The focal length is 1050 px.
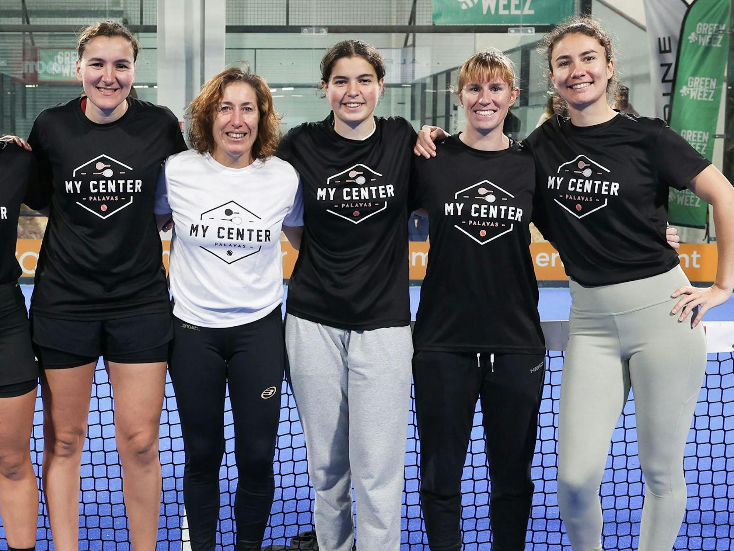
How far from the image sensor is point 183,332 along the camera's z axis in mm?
3212

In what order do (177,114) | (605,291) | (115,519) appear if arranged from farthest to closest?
(177,114), (115,519), (605,291)

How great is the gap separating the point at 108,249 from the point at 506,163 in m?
1.26

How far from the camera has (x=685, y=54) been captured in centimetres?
1163

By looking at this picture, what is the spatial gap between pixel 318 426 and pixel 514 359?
64 centimetres

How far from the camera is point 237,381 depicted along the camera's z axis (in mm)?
3227

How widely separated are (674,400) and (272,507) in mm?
1711

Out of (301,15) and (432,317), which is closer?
(432,317)

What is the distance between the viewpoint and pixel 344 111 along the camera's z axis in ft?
10.7

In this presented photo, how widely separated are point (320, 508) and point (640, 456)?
1022mm

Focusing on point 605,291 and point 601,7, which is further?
point 601,7

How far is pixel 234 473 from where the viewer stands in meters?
4.86

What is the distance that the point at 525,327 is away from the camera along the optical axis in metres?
3.28

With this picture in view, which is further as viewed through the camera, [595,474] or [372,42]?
[372,42]

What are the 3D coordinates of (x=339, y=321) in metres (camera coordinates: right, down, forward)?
(-0.08, 0.14, 3.21)

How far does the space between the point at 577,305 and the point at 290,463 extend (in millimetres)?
2170

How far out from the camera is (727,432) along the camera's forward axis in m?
5.90

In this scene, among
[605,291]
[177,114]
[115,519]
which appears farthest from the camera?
[177,114]

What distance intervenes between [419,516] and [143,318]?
1.79 m

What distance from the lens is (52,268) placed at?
10.5 feet

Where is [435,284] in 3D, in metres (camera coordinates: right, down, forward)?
(0.21, 0.03, 3.30)

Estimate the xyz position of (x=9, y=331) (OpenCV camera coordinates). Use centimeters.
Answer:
(-111, 17, 315)

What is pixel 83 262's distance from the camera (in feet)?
10.3
